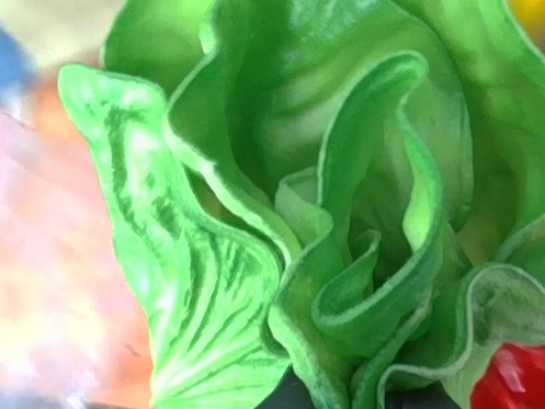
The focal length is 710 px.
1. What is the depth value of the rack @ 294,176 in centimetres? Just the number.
no rack in this image
